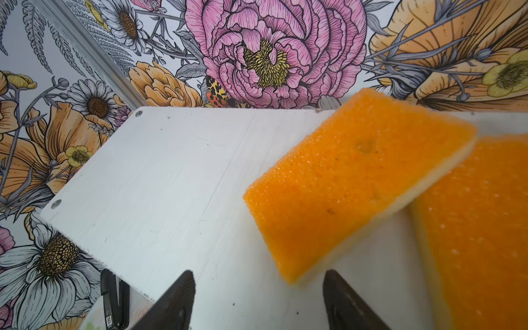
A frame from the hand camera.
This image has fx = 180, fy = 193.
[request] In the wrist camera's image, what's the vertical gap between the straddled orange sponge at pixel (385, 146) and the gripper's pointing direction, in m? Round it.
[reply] 0.05 m up
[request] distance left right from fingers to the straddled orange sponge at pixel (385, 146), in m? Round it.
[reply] 0.08 m to the right
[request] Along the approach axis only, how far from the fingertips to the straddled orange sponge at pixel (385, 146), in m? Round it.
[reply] 0.04 m
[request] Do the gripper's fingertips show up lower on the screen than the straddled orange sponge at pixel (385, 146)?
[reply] yes
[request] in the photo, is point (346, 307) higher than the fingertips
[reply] no
